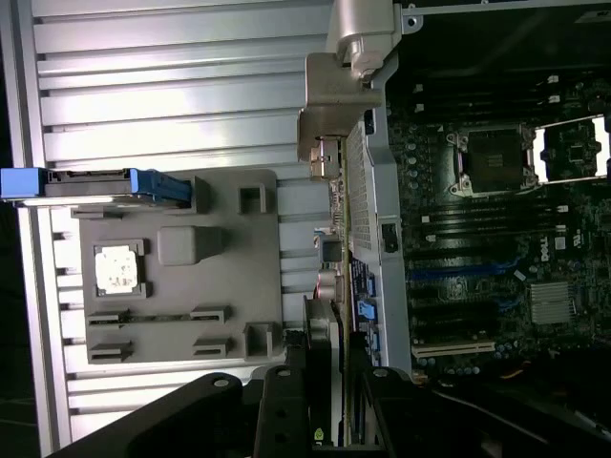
Which one is more distant from the lens: the gpu at (328, 328) or the surface at (476, 248)?
the surface at (476, 248)
is the surface at (434, 279) closer than 30 cm to the camera
no
camera to the surface at (542, 80) distance pls
39.6 cm
So how far away from us is the surface at (368, 169) in this picture?
26.4 cm
In three-dimensional space, how far apart are the surface at (24, 410) and the gpu at (328, 328)?
155.5 cm
